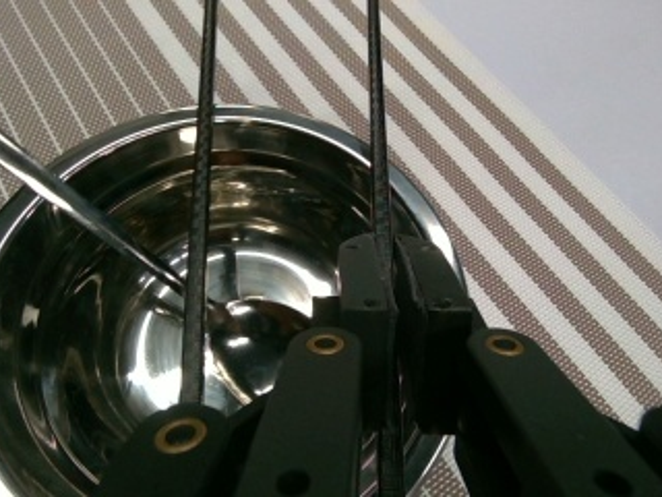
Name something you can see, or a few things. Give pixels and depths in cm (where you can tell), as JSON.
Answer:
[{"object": "thin black rod", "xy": [379, 125]}, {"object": "metal spoon", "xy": [36, 174], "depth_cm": 13.1}]

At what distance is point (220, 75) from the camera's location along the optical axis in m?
0.229

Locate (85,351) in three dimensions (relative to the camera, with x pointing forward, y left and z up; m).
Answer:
(0.147, 0.079, -0.033)

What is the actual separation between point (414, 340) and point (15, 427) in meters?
0.102

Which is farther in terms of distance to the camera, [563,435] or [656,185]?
[656,185]

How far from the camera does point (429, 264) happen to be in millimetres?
91

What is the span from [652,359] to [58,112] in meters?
0.283

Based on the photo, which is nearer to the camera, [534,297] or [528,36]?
[534,297]

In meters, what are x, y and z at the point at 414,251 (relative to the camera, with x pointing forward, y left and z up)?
(0.096, -0.018, -0.001)

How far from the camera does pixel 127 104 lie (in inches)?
8.51

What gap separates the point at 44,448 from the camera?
117mm

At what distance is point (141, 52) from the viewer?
0.231m

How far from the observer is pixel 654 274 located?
200 mm

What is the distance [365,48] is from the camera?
0.812ft

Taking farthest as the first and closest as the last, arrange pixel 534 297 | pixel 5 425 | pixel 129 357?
pixel 534 297, pixel 129 357, pixel 5 425

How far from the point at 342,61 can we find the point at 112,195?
14.8 cm

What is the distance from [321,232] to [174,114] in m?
0.065

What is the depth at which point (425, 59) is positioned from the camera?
0.248m
